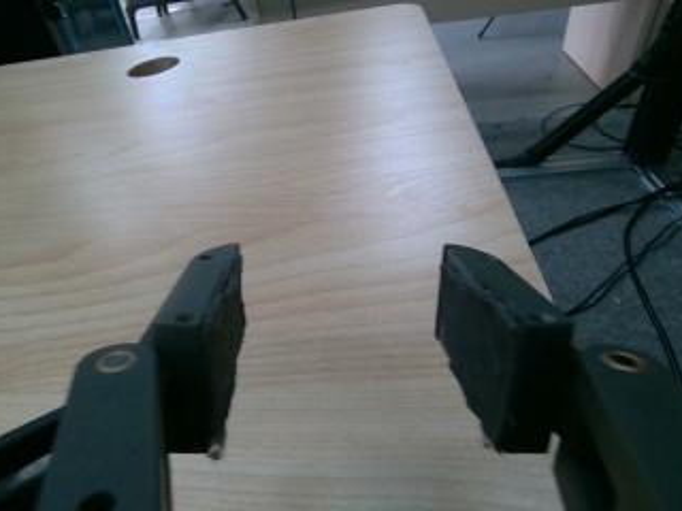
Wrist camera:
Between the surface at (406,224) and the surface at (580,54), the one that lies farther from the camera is the surface at (580,54).
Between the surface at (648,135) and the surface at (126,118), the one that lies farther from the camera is the surface at (648,135).
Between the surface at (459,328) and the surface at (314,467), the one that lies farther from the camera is the surface at (314,467).
